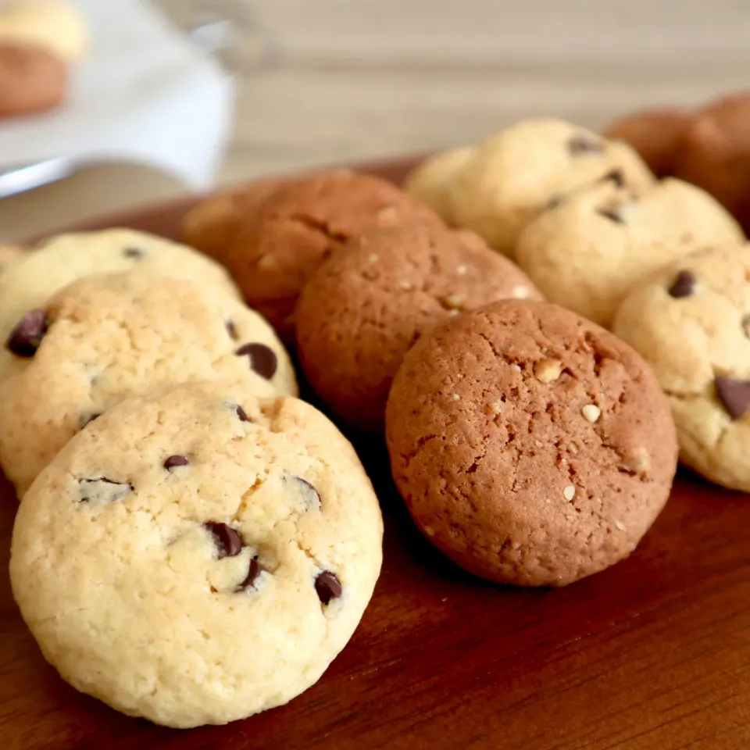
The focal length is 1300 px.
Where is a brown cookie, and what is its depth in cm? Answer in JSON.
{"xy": [529, 443], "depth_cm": 20.4}
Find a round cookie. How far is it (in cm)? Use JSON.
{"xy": [198, 555], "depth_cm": 19.0}
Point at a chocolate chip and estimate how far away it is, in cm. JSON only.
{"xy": [28, 333], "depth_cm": 22.0}
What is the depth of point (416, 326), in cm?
22.5
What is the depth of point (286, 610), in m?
0.188
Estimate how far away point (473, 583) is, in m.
0.212
